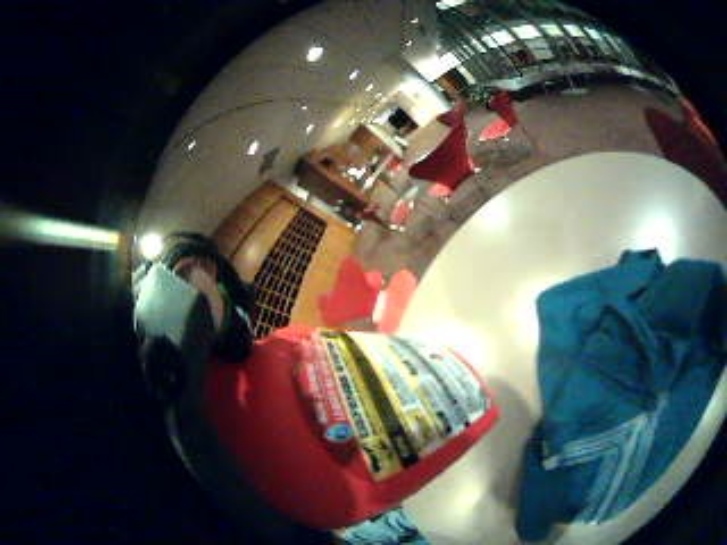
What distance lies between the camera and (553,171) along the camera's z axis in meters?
0.332

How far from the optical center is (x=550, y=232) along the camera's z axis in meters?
0.306

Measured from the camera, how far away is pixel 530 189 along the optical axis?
0.372 m

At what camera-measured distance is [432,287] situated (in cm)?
49.8

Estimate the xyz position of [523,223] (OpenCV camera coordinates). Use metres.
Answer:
(0.212, -0.112, 0.361)

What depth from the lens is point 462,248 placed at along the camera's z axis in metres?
0.468

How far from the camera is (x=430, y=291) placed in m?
0.498

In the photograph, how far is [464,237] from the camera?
476 mm

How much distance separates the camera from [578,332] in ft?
0.591

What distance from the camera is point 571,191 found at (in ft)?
0.942
